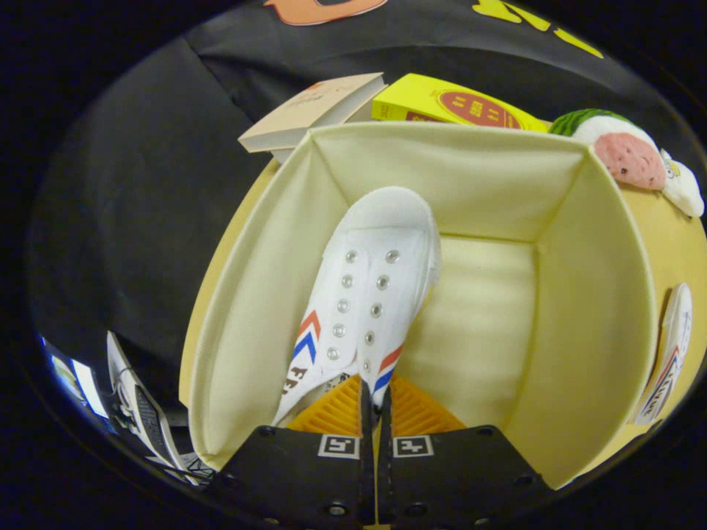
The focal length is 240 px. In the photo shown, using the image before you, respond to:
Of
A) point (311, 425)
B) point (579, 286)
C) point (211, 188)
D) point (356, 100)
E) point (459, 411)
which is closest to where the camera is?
point (311, 425)

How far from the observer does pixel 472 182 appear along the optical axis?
136 millimetres

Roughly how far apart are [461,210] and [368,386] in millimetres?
161

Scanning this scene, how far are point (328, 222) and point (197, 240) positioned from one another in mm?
664

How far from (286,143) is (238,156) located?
502mm

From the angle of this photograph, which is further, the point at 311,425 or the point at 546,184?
the point at 546,184

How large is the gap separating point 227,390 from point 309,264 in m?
0.12

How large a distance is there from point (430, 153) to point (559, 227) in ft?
0.41

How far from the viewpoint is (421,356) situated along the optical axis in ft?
0.65

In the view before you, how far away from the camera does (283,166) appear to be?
0.13 m

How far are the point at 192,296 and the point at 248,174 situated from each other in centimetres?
49.8

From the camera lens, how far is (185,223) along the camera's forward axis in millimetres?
581

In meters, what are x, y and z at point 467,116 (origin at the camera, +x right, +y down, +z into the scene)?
(0.137, -0.222, 0.219)

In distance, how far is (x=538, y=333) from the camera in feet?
0.52

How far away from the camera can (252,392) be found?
0.12m

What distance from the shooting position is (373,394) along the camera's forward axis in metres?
0.11

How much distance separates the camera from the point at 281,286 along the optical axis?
0.481ft

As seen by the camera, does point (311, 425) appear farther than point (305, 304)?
No

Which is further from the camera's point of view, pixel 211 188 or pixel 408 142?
pixel 211 188

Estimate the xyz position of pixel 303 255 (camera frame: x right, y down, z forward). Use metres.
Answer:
(-0.035, -0.007, 0.163)

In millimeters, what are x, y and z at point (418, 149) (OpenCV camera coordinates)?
(37, -81, 123)

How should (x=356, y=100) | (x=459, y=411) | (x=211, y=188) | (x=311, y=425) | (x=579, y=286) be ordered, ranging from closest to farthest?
(x=311, y=425)
(x=579, y=286)
(x=459, y=411)
(x=356, y=100)
(x=211, y=188)

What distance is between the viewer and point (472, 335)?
192 mm
